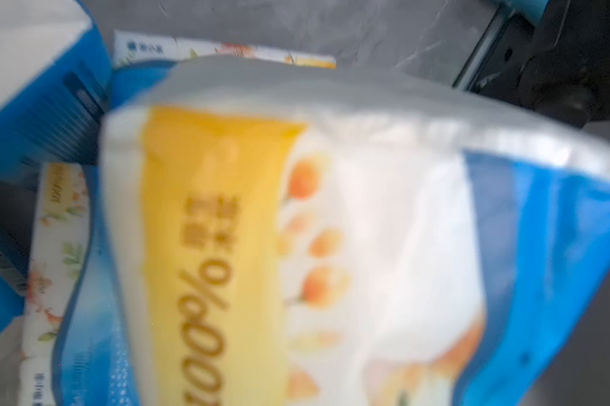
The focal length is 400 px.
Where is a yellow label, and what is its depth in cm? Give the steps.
Location: (58, 177)
Opposite edges: (57, 217), (58, 163)
Size in the image = sqrt((58 - 57)**2 + (217 - 163)**2) = 54 px
Actual size ~ 2.8 cm
Depth = focal length * actual size / size in the image = 400 * 2.8 / 54 = 20.7 cm
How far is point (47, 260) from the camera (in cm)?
21.3
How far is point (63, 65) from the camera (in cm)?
18.4
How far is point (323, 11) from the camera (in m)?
0.354
